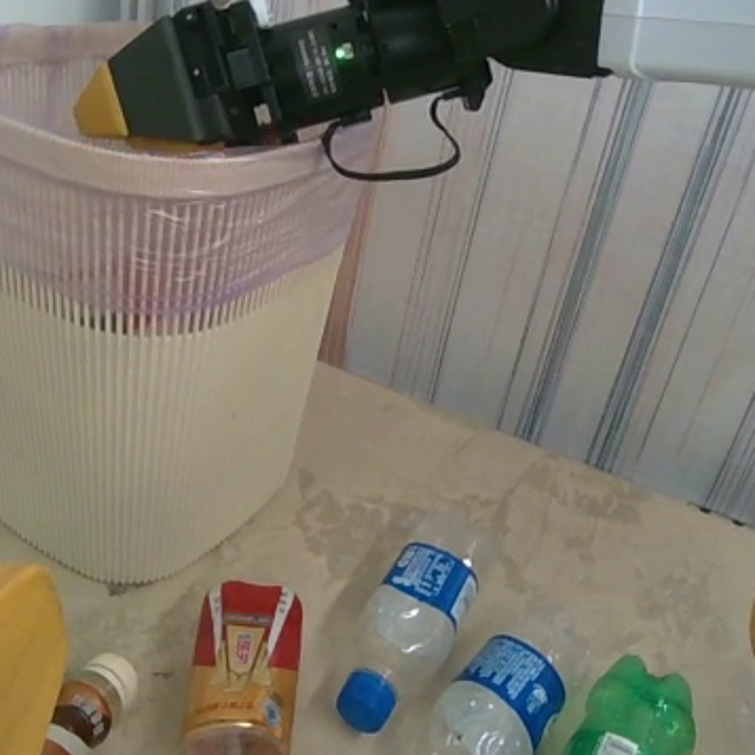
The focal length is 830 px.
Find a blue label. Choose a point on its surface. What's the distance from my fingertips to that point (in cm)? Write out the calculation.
Where the fingertips would meet: pixel (400, 591), depth: about 9.4 cm
Blue label: pixel (508, 667), depth: about 46.2 cm
Ahead = object depth - fingertip depth = 46.2 - 9.4 = 36.8 cm
Right of the fingertips: about 6.4 cm
Down from the fingertips: about 17.8 cm
Distance = sqrt(ahead^2 + right^2 + down^2) = sqrt(36.8^2 + 6.4^2 + 17.8^2) = 41.4 cm
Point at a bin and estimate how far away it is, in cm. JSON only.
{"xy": [132, 297], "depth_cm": 42.1}
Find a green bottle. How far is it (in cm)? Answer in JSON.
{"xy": [629, 749], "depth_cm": 42.3}
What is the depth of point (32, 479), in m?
0.505
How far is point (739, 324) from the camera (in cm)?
71.6
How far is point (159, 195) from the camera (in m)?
0.391
